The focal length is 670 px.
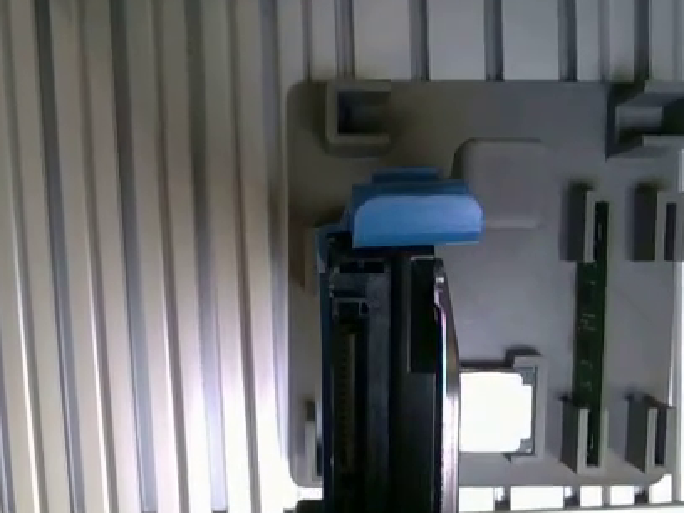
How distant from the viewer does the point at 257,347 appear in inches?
14.45

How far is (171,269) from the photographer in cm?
36.5

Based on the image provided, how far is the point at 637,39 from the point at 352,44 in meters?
0.157

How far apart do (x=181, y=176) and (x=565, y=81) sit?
21.6 centimetres

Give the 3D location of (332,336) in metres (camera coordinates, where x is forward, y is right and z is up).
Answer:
(0.127, -0.002, -0.015)

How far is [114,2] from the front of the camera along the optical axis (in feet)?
1.195

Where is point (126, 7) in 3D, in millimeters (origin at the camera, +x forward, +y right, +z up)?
(365, -116, 133)

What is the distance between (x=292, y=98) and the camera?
36.9 cm

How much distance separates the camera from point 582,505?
15.05 inches

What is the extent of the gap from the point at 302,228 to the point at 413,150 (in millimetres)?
73

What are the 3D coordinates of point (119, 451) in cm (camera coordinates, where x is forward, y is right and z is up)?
(36.0, -12.5, -11.0)

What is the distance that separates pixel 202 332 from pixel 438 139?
16.7 cm

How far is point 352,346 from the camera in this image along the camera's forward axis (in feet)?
0.413

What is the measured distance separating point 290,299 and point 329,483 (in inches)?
9.62

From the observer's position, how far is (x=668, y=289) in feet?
1.237

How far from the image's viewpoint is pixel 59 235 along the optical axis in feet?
1.182

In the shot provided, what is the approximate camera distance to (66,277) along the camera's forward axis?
36.0cm

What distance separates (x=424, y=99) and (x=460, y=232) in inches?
10.22
